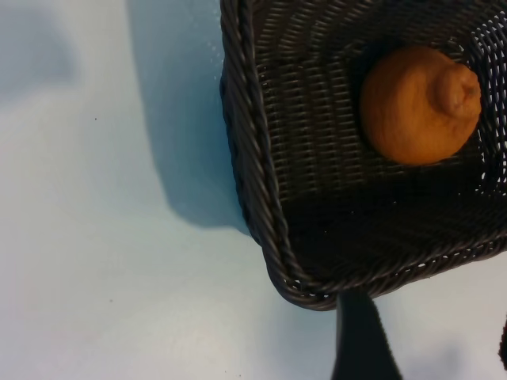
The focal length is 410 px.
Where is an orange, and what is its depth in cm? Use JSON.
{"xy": [420, 103], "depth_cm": 18.8}
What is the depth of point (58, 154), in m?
0.166
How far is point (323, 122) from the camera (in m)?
0.203
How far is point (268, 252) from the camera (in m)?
0.151
